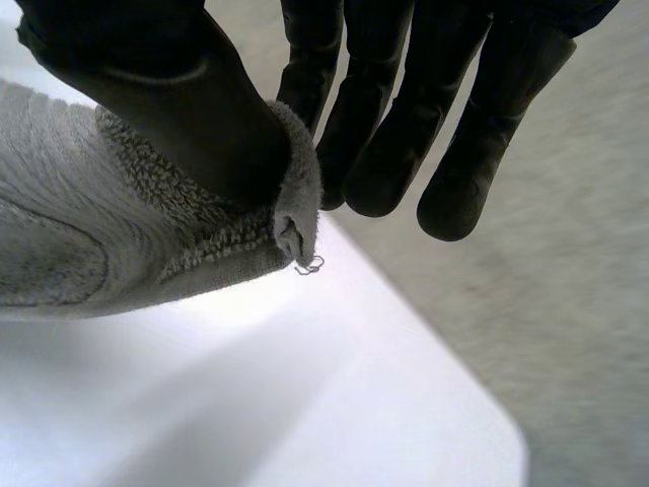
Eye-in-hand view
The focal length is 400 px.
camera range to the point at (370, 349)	622 millimeters
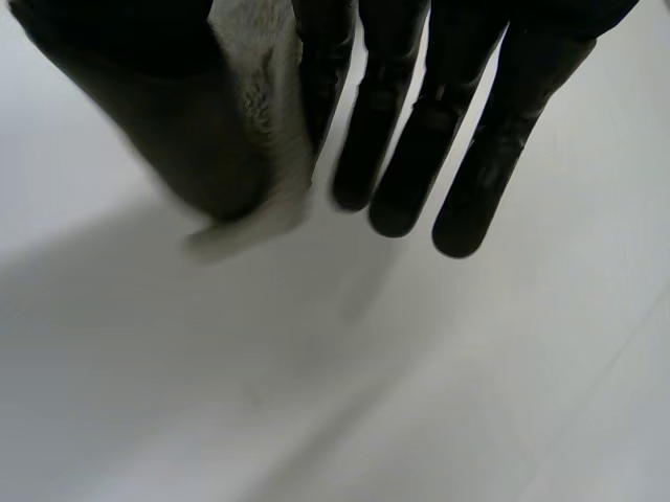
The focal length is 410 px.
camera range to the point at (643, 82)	472 millimeters
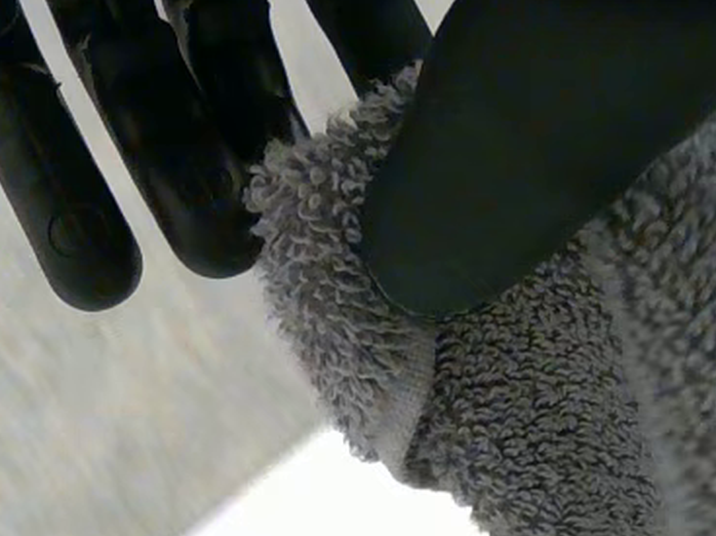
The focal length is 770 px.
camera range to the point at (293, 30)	727 millimeters
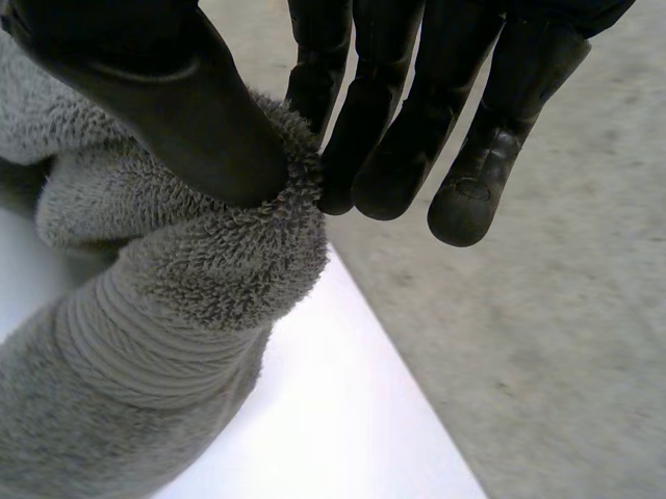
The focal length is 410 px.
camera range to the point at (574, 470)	540 millimeters
